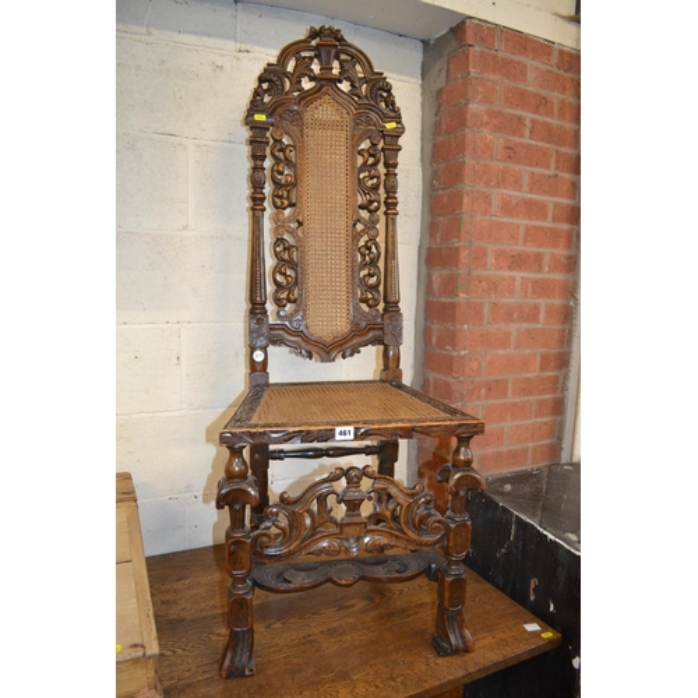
Tell me which of the red brick near (493, 176) and the carved scroll foot near (451, 613) is more distant from the lens. Tell me briefly. -> Farther: the red brick
What's the end-to-end length of the carved wooden chair near (328, 323) (feet)? A rough figure will do. Tell me briefly. -> About 4 ft, I think.
Before I do anything, I need to know how wide the carved wooden chair near (328, 323) is. Report lengths in feet. A rough figure will do. Tell me briefly. -> Approximately 2 ft.
Test: the carved scroll foot near (451, 613) width greater than 0.4 ft? -> No.
